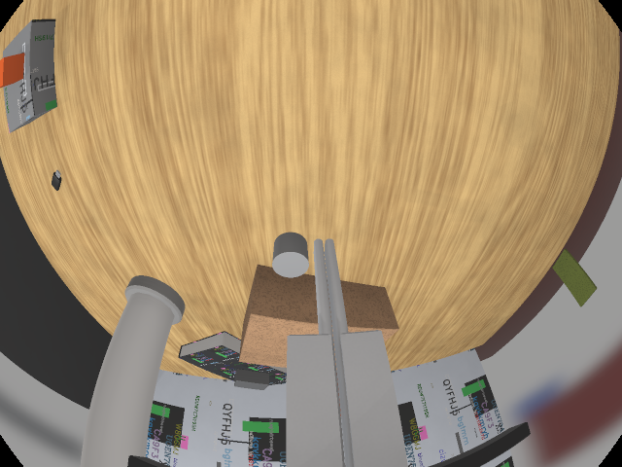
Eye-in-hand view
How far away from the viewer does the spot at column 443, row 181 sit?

The camera is 186 millimetres from the spot at column 443, row 181.

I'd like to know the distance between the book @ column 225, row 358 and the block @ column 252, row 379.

It comes to 70 millimetres.

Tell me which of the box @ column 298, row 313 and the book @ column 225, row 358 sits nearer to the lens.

Should be the box.

